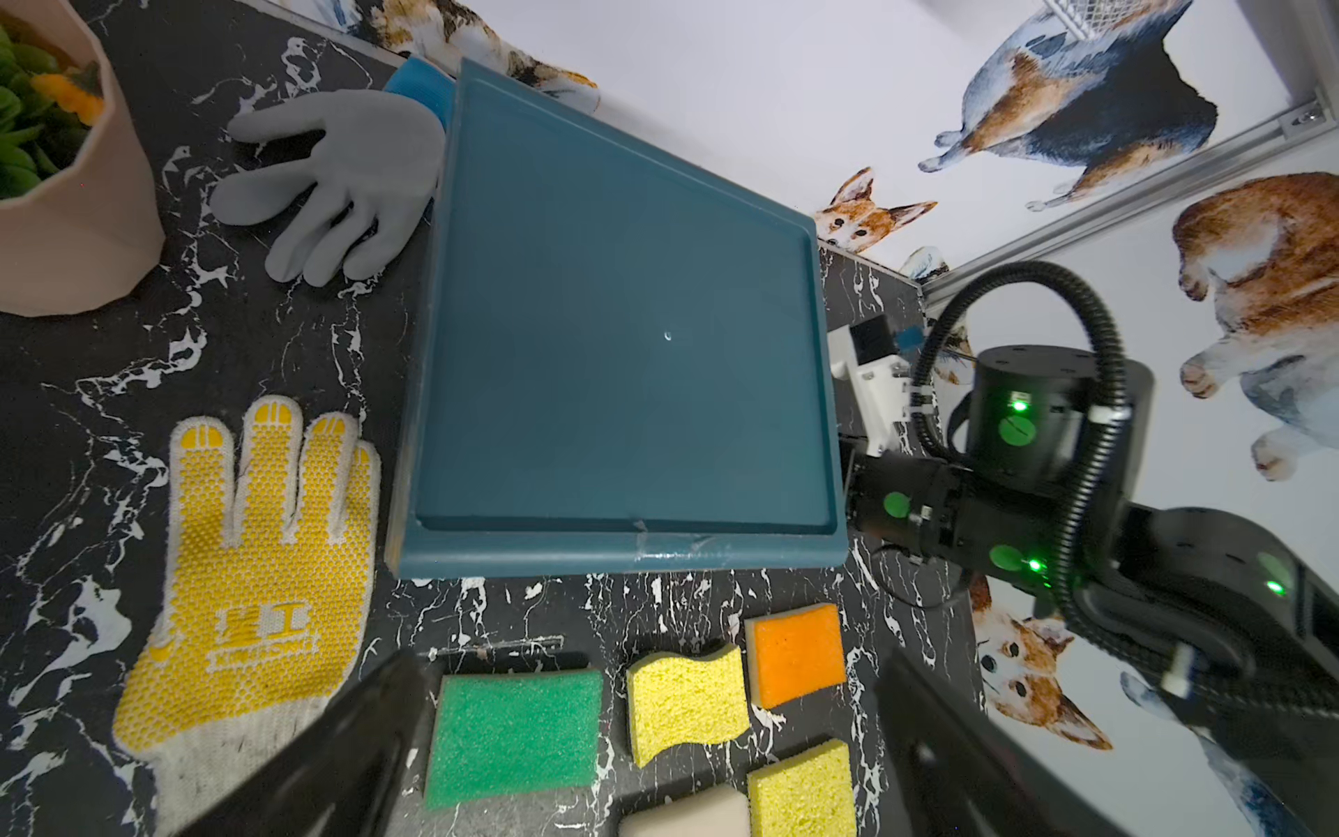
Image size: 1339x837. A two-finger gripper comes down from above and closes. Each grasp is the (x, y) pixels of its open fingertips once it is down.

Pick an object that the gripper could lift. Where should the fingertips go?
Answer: [[678, 635], [684, 754]]

